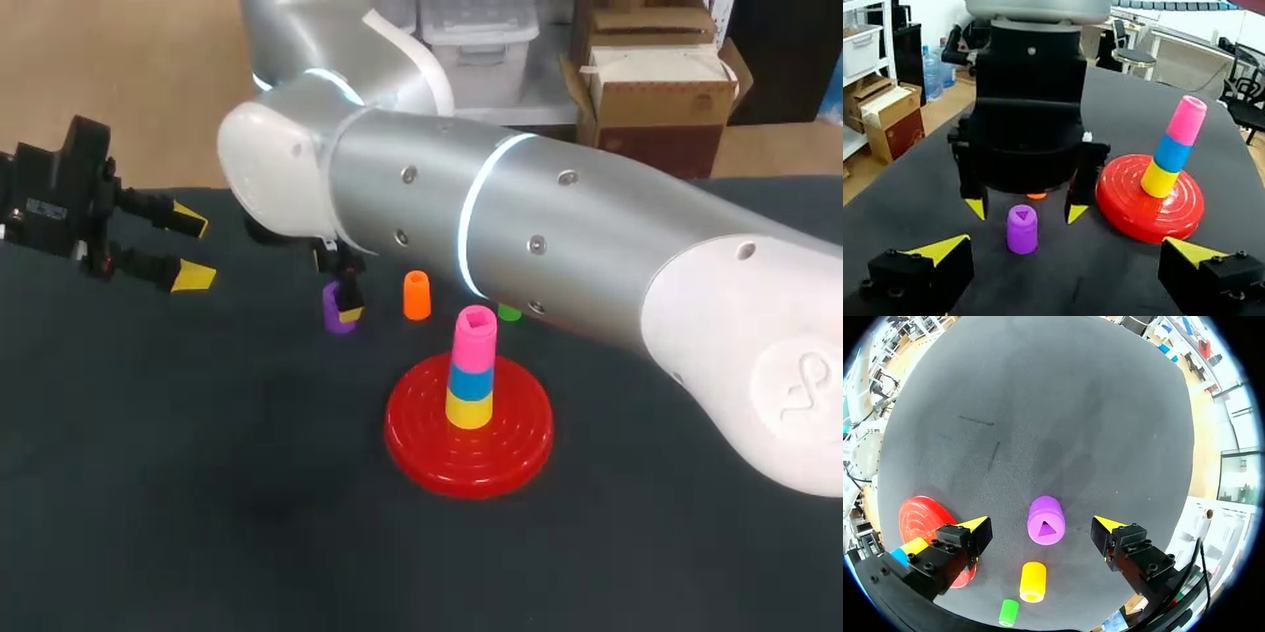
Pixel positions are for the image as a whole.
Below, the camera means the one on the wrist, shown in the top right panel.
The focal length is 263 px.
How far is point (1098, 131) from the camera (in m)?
0.591
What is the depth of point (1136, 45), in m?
2.452
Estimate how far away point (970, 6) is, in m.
0.130
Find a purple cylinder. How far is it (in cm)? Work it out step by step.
Pixel: (1022, 229)
Edges: (1006, 229), (1039, 229)
Size in pixels = 1039 − 1006 = 33 px
True size ≈ 3.9 cm
Distance = focal length × true size / size in pixels = 263 × 3.9 / 33 = 31.1 cm
